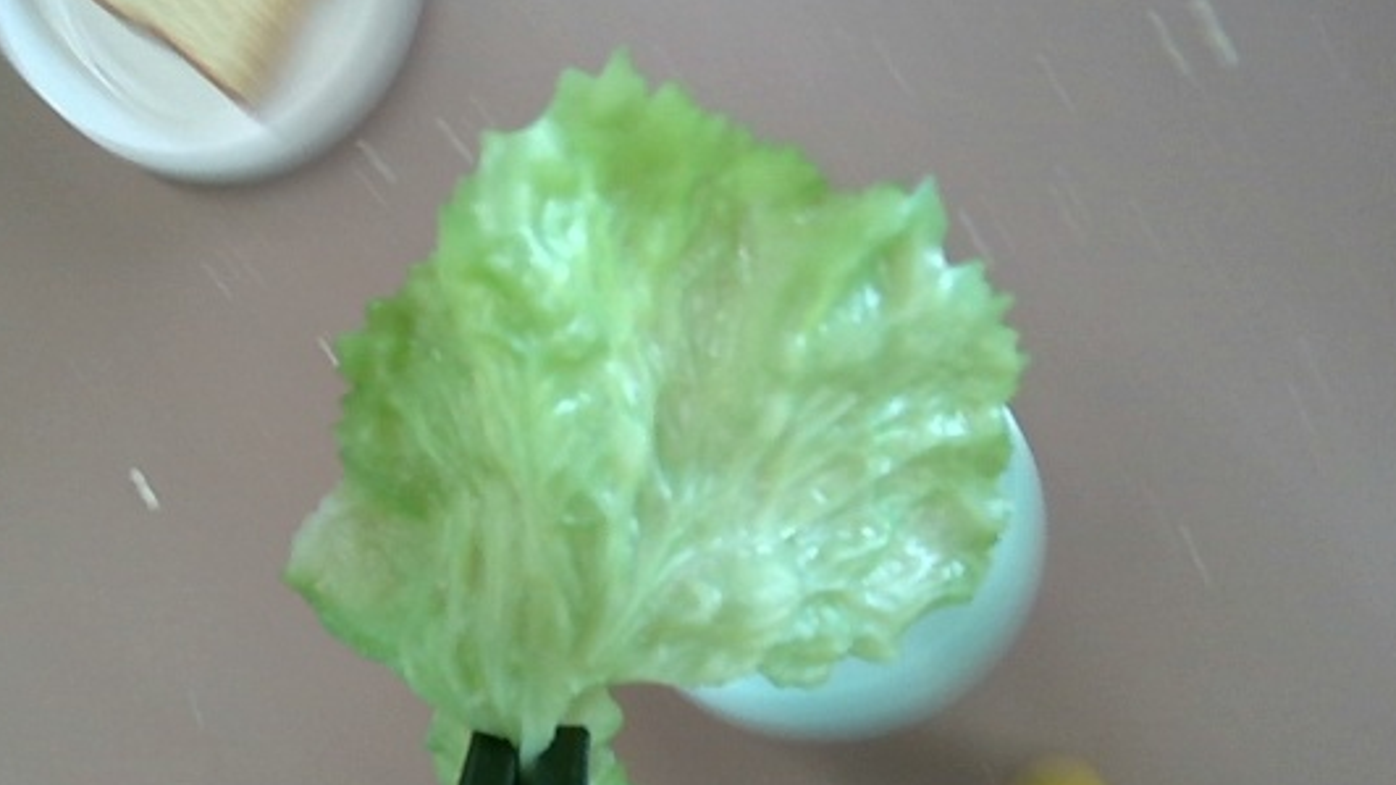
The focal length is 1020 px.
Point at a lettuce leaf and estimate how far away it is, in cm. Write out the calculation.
Pixel: (662, 484)
Endpoints: (353, 647), (941, 206)
Apparent size = √((941 - 353)² + (647 - 206)²) = 735 px
Real size ≈ 10.6 cm
Distance = focal length · real size / apparent size = 1020 · 10.6 / 735 = 14.7 cm
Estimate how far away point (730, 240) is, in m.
0.136
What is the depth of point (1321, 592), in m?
0.456
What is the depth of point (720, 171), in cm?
13.6
